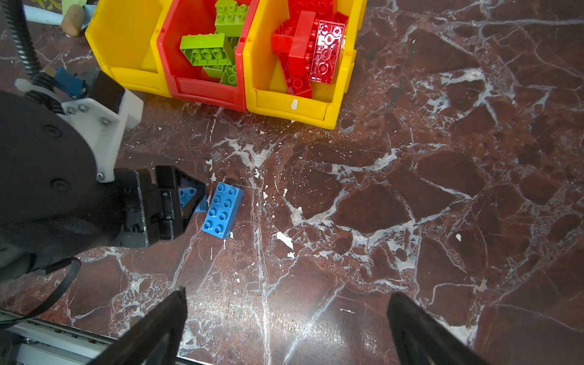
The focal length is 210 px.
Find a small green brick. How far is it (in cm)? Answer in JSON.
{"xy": [205, 48], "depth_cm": 28.3}
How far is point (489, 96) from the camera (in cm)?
25.9
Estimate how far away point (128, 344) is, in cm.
6.4
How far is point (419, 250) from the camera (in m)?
0.240
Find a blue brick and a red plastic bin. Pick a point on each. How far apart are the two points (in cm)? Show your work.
Blue brick: at (228, 196), depth ≈ 27.1 cm
Red plastic bin: at (191, 86), depth ≈ 28.8 cm
Offset in the image plane ≈ 15.4 cm
Depth offset = 28.8 − 27.1 = 1.7 cm
Total distance = √(offset in the image plane² + depth offset²) = √(15.4² + 1.7²) = 15.5 cm
